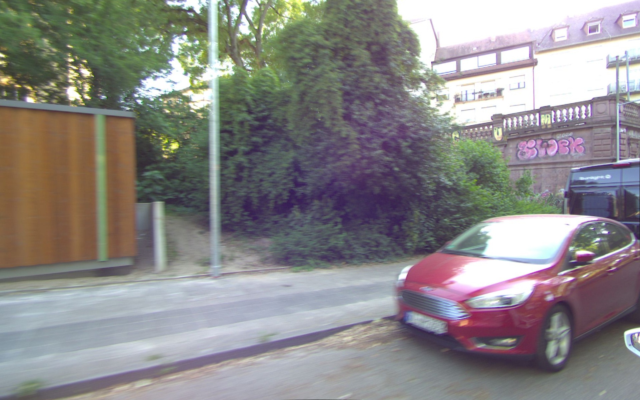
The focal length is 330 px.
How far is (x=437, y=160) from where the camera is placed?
838 centimetres

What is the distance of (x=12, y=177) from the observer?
5618 mm

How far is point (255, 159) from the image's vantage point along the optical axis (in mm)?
9326

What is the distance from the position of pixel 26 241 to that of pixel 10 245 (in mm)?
215

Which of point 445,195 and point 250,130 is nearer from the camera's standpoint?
point 250,130

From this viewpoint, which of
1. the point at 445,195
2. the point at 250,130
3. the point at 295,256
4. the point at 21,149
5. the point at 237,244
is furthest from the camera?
the point at 445,195

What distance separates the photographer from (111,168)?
6246 mm

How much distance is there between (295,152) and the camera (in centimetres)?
1050

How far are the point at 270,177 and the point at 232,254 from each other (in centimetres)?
248

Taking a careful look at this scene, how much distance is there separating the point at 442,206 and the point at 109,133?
947 centimetres

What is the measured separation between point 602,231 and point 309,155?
23.8 ft

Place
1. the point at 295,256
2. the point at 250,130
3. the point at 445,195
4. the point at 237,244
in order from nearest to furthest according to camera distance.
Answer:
the point at 295,256 < the point at 237,244 < the point at 250,130 < the point at 445,195

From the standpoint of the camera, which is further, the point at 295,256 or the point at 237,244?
the point at 237,244

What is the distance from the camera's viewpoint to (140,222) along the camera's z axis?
9.34 meters

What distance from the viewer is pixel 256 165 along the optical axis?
922cm

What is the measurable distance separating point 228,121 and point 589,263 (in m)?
8.67

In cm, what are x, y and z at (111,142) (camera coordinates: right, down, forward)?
(-403, -110, 628)

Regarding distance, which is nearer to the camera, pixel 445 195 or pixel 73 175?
pixel 73 175

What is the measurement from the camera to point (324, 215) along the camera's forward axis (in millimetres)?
8977

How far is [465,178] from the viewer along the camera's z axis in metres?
12.1

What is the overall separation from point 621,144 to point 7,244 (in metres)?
27.5

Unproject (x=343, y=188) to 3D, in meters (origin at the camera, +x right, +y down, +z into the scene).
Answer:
(0.55, -0.34, 8.41)

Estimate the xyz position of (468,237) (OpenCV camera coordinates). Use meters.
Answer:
(1.97, 0.46, 4.44)
